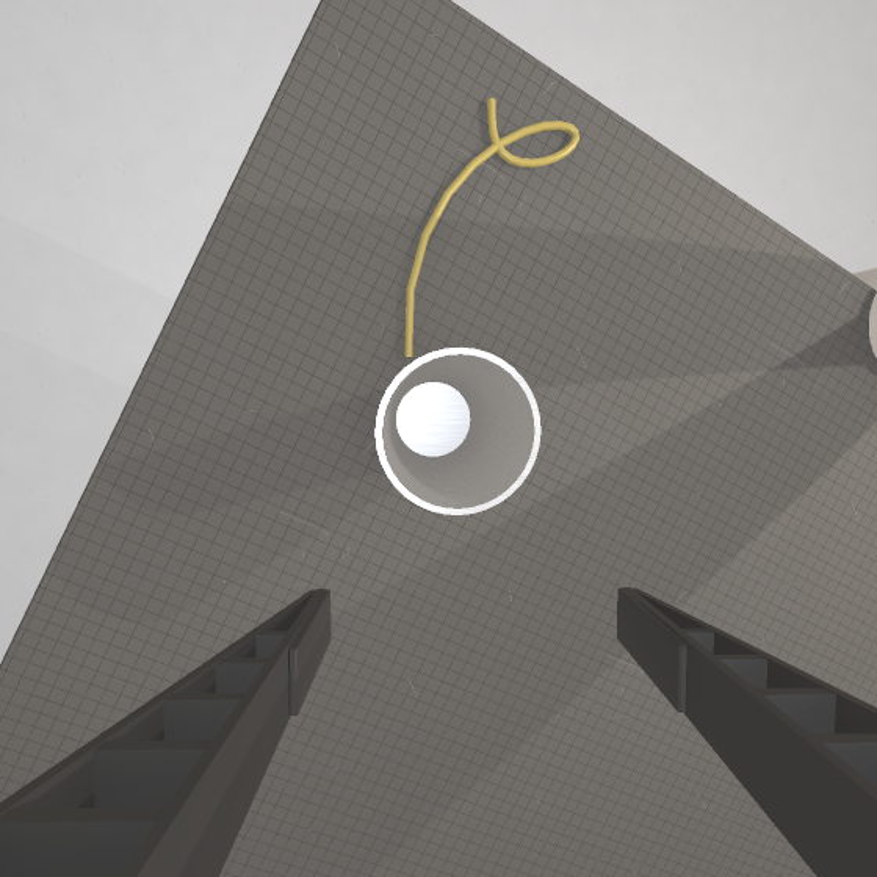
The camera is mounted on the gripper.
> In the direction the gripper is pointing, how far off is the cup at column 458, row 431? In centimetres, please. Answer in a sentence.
Along the tool axis, the cup at column 458, row 431 sits beyond the tool tip by 17.8 cm.
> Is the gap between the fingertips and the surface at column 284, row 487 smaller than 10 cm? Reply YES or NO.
NO
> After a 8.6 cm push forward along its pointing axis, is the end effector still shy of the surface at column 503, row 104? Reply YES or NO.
YES
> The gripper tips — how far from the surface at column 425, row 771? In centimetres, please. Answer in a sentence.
From the fingertips, the distance to the surface at column 425, row 771 comes to 27.2 cm.
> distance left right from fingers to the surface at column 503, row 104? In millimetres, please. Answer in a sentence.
I need to move sideways to line up with the surface at column 503, row 104, and the move is 32 mm to the right.
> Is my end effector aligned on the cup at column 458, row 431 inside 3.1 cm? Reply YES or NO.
NO
